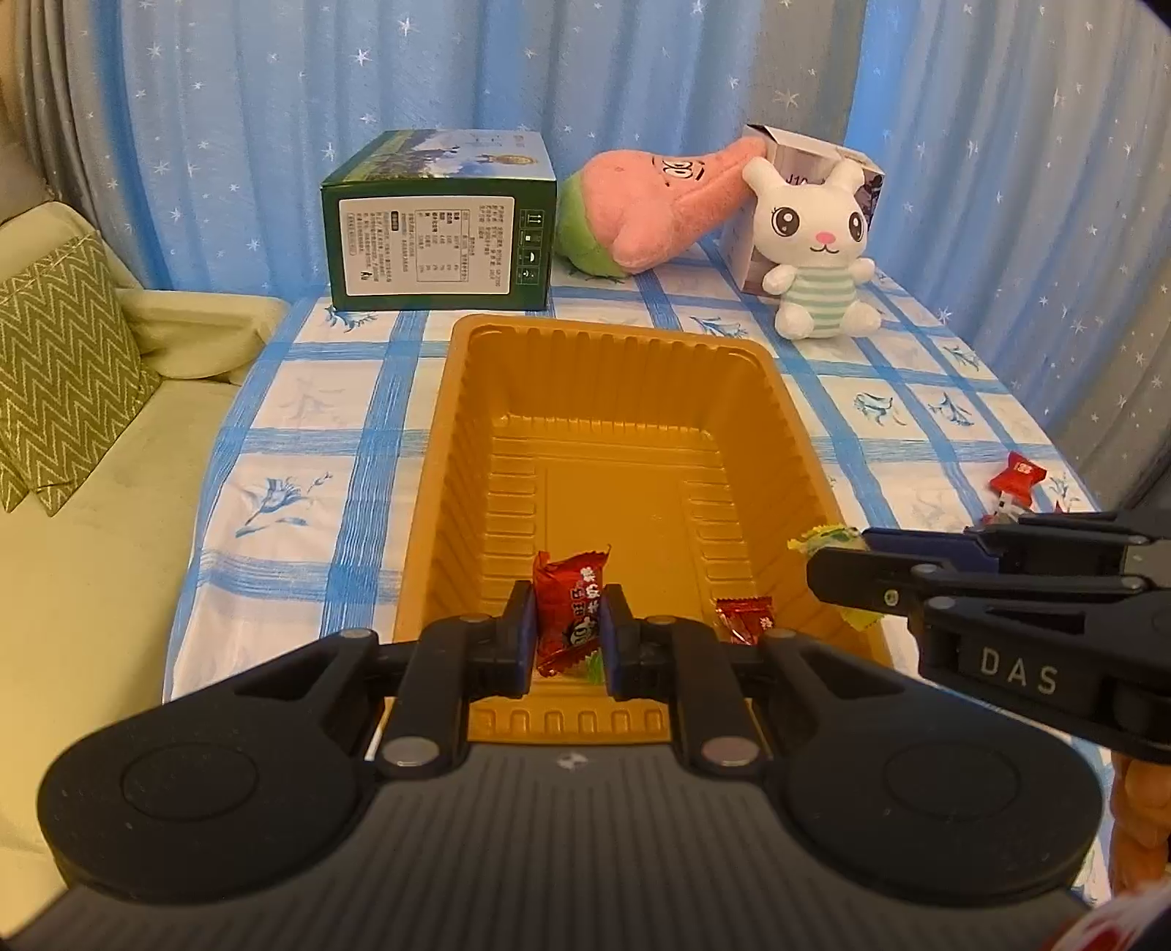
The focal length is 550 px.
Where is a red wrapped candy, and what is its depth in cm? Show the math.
Position in the image: (568, 608)
Edge pixels: (569, 556), (575, 667)
Span in pixels = √((575 − 569)² + (667 − 556)²) = 111 px
Actual span ≈ 3.1 cm
Depth = focal length × actual span ÷ span in pixels = 550 × 3.1 ÷ 111 = 15.4 cm
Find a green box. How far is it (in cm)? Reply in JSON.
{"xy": [440, 220], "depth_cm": 42.1}
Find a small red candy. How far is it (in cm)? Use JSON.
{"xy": [743, 619], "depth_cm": 27.1}
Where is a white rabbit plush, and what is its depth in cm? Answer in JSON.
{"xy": [813, 249], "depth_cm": 45.6}
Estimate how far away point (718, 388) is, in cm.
37.3
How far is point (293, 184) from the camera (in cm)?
78.6
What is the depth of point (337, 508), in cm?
31.2
